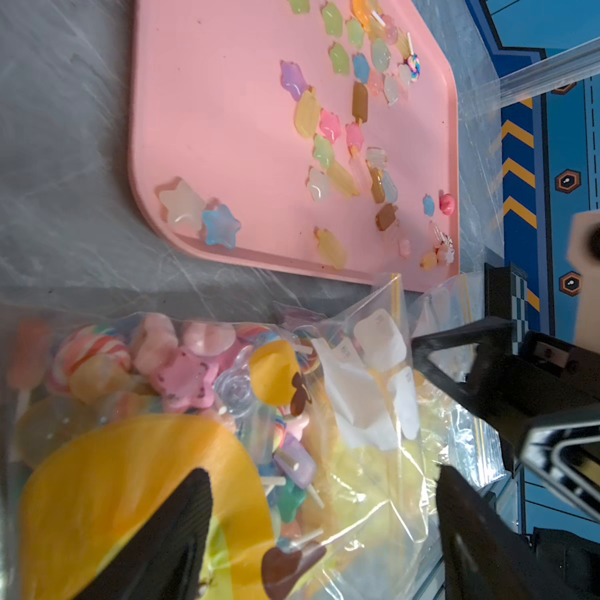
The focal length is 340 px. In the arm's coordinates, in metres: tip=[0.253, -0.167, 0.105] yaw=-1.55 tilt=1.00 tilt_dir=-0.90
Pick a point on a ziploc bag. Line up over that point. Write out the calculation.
Ziploc bag: pixel (161, 417)
Where the gripper would land: (249, 455)
Error right in the picture: about -0.024 m
Error up in the picture: about 0.014 m
Picture right, in the arm's axes = (cos(yaw), sin(yaw)) = (cos(-1.55), sin(-1.55)) = (0.021, -1.000)
Picture up, in the arm's axes = (-sin(yaw), cos(yaw)) = (1.000, 0.021)
Move = error right * picture right + error up * picture up = -0.024 * (0.021, -1.000) + 0.014 * (1.000, 0.021) = (0.013, 0.024) m
Target = tip + move = (0.253, -0.167) + (0.013, 0.024) = (0.266, -0.143) m
Length of the move = sqrt(0.013^2 + 0.024^2) = 0.027 m
Lined up before moving (within 0.02 m)? 0.027 >= 0.02, so no
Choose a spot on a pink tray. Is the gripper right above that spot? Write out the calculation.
Pink tray: pixel (214, 132)
Where the gripper would land: (249, 455)
Error right in the picture: about 0.017 m (measured in the arm's xy plane; from this camera angle, the point appears left of the landing spot)
Error up in the picture: about 0.133 m
Picture right, in the arm's axes = (cos(yaw), sin(yaw)) = (cos(-1.55), sin(-1.55)) = (0.021, -1.000)
Picture up, in the arm's axes = (-sin(yaw), cos(yaw)) = (1.000, 0.021)
Move = error right * picture right + error up * picture up = 0.017 * (0.021, -1.000) + 0.133 * (1.000, 0.021) = (0.133, -0.014) m
Target = tip + move = (0.253, -0.167) + (0.133, -0.014) = (0.386, -0.181) m
Length of the move = sqrt(0.133^2 + (-0.014)^2) = 0.134 m
Lined up (within 0.02 m)? 0.134 >= 0.02, so no
